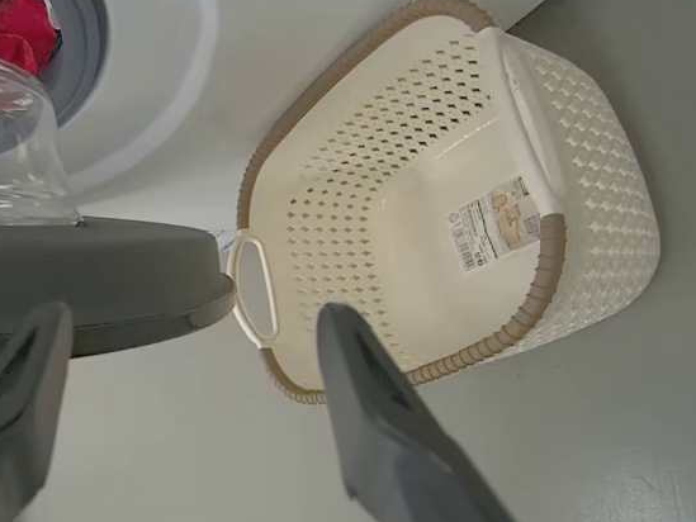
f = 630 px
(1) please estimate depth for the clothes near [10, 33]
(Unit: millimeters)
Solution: 484
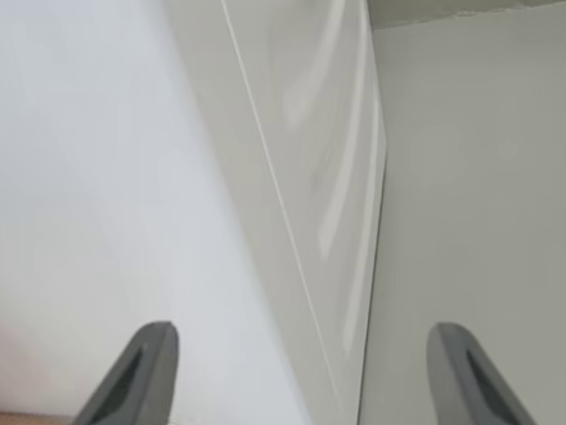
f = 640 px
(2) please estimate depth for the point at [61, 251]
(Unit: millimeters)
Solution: 287
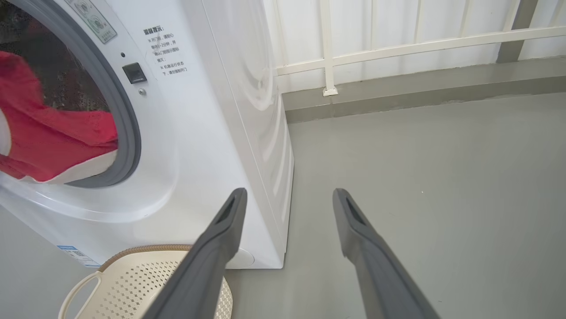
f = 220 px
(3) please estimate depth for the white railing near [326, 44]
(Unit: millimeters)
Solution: 1014
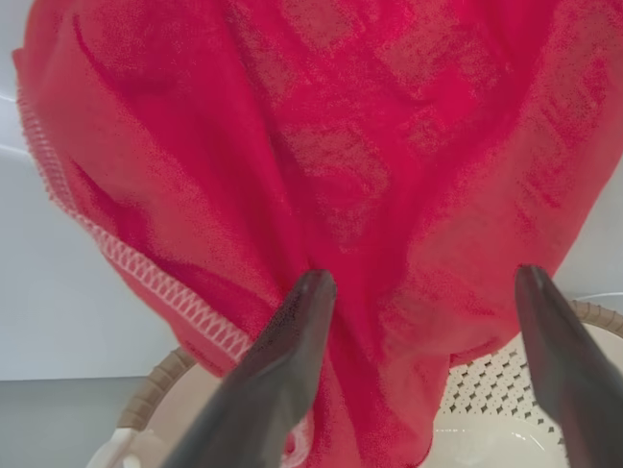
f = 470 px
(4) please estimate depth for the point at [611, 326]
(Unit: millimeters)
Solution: 241
